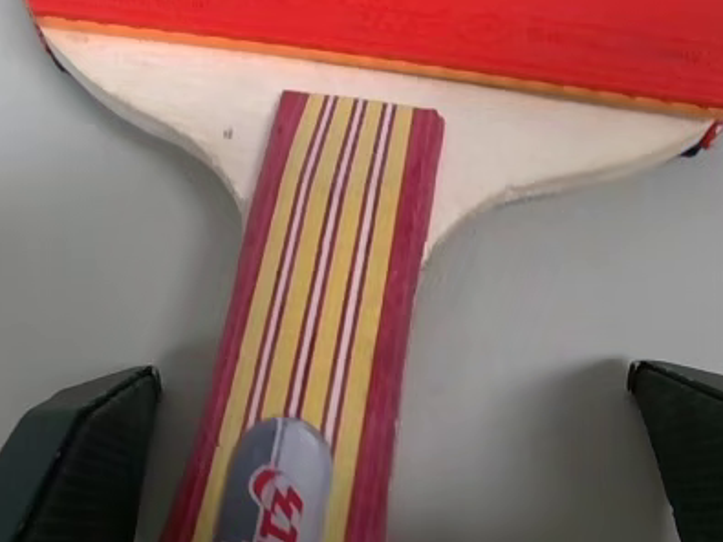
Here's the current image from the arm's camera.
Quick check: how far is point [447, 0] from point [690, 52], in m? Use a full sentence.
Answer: The real-world distance between point [447, 0] and point [690, 52] is approximately 0.041 meters.
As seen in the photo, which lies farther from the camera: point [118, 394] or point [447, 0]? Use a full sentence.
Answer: Between point [118, 394] and point [447, 0], the object deeper in the scene is point [447, 0].
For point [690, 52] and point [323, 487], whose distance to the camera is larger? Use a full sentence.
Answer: Of point [690, 52] and point [323, 487], the more remote from the camera is point [690, 52].
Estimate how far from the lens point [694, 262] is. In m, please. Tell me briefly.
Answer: The depth of point [694, 262] is 0.121 meters.
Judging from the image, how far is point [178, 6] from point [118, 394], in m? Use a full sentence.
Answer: The segment joining point [178, 6] and point [118, 394] has a length of 0.075 meters.
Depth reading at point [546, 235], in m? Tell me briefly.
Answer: The camera's distance to point [546, 235] comes out to 0.122 meters.
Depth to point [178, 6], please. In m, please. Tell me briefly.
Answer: The camera's distance to point [178, 6] comes out to 0.125 meters.
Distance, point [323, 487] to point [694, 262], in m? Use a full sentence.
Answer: A string stretched from point [323, 487] to point [694, 262] would measure 0.076 meters.
